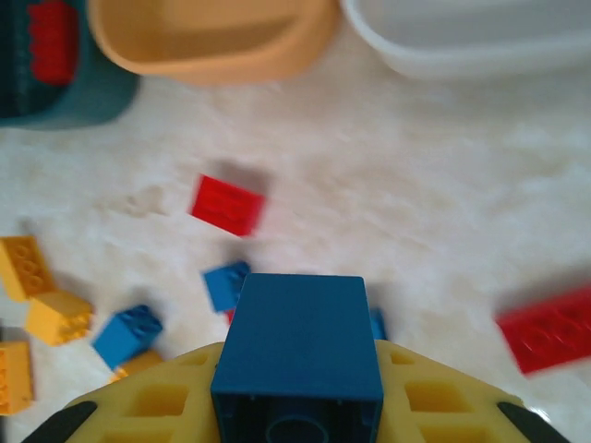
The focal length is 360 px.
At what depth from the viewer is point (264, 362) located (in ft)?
0.239

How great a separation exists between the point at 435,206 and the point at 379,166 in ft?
0.148

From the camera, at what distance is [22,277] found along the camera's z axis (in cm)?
32.5

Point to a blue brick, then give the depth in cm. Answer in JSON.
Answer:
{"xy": [297, 341], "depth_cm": 7.8}

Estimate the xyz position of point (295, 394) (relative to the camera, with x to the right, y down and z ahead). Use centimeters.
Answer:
(0.0, 3.1, 6.7)

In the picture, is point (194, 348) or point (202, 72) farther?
point (194, 348)

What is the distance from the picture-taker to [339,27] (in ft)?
0.826

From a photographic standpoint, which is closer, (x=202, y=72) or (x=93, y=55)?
(x=202, y=72)

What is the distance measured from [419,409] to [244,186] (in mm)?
229

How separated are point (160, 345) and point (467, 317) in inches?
9.56

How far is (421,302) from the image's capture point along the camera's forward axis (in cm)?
24.3

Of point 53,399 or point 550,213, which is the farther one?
point 53,399

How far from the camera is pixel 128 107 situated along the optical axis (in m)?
0.307

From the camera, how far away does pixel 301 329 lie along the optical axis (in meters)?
0.081

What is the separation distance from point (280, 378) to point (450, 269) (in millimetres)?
197

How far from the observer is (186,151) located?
29.5 cm

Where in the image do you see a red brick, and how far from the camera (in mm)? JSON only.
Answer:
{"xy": [51, 37], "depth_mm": 305}

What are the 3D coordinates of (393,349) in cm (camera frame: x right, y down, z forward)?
(2.2, 2.8, 8.3)

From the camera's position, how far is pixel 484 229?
23.0cm
